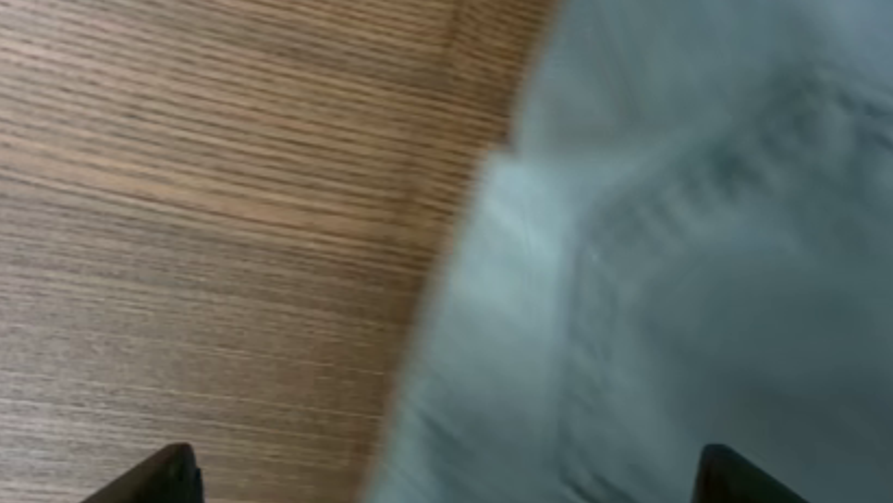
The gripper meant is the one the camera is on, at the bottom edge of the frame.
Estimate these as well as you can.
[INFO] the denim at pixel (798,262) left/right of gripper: right
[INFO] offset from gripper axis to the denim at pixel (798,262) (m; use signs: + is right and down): [0.11, 0.03]
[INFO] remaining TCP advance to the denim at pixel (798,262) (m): 0.12
